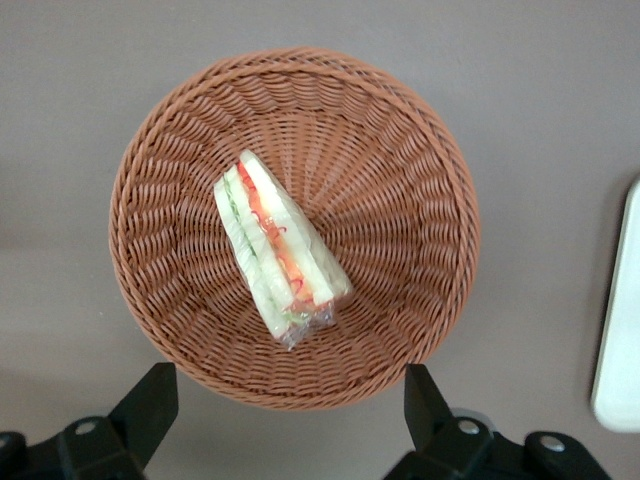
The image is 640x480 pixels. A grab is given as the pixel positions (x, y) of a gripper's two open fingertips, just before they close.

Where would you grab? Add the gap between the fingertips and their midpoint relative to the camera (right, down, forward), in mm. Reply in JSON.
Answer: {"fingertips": [[232, 301], [330, 226]], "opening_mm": 87, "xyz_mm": [-29, 13, 264]}

